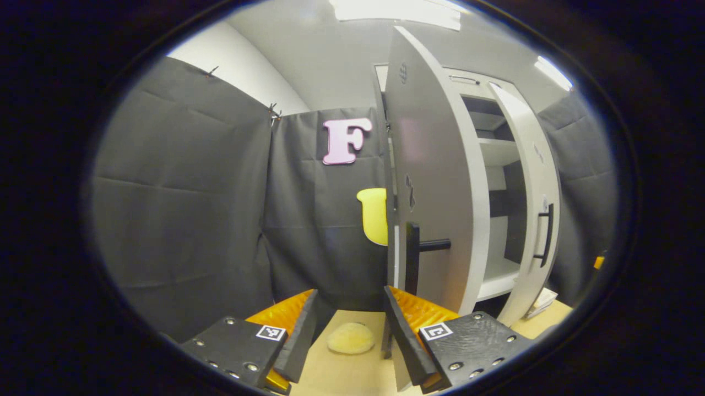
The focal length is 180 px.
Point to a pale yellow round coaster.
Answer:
(350, 337)

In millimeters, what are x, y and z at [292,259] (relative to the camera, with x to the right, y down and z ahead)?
(-315, 347, 847)

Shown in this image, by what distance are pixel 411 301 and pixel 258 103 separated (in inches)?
49.83

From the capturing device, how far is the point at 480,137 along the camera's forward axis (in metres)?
0.544

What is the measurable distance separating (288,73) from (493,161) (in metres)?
2.372

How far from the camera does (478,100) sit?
1.101 feet

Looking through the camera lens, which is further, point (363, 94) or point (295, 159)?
point (363, 94)

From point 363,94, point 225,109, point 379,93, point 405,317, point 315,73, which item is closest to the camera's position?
point 405,317

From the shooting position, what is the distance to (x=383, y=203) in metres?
0.854

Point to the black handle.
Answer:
[413,258]

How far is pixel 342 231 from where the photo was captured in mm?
862

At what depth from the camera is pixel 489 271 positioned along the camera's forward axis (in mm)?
475

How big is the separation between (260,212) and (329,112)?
2.703 feet

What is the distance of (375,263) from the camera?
0.825 metres

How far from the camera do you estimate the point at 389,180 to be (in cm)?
34.9

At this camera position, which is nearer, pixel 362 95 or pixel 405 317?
pixel 405 317

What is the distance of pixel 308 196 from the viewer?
0.901 m

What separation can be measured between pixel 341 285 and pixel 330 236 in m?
0.308

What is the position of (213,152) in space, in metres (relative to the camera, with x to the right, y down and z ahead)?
(-0.617, -0.247, 0.573)
